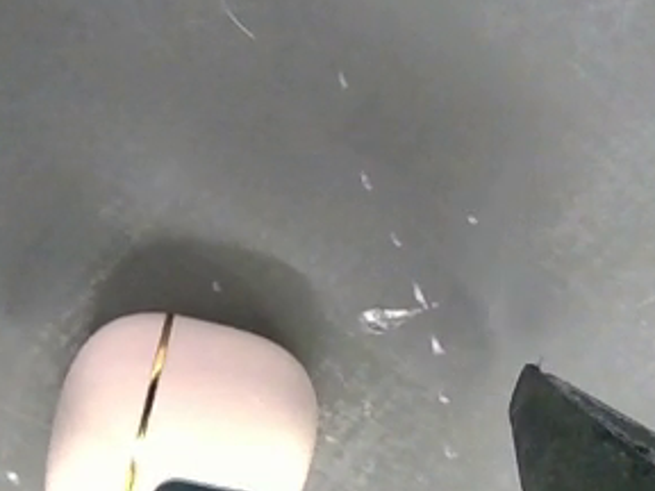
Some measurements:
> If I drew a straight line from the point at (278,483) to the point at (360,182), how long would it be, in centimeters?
My estimate is 5.2cm.
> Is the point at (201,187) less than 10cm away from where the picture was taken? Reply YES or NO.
NO.
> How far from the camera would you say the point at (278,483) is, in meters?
Around 0.148m.
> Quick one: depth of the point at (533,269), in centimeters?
Around 15.7cm.
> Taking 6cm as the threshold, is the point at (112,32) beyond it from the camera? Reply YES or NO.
YES.
